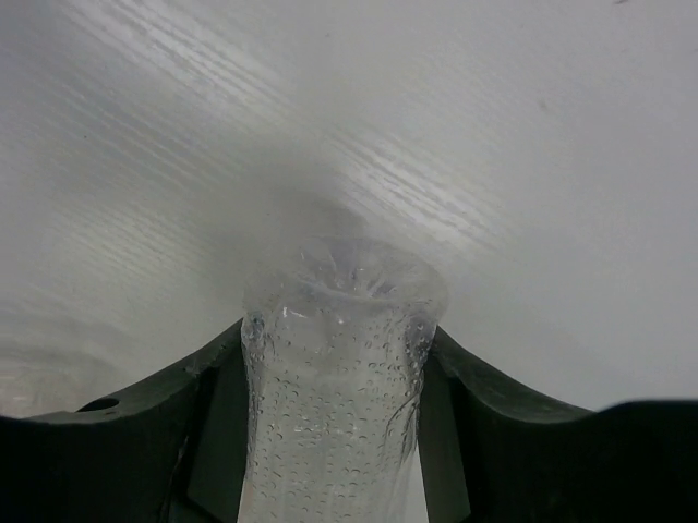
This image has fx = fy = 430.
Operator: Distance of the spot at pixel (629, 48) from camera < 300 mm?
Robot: Yes.
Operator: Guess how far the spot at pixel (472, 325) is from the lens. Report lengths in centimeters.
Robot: 20.6 cm.
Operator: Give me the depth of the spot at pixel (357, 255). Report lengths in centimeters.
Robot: 17.7 cm.
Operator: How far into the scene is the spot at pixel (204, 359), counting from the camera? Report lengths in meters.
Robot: 0.100 m.
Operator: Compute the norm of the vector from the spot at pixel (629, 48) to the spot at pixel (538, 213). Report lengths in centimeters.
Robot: 7.7 cm.
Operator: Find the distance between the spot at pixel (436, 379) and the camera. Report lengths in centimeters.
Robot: 10.0 cm.
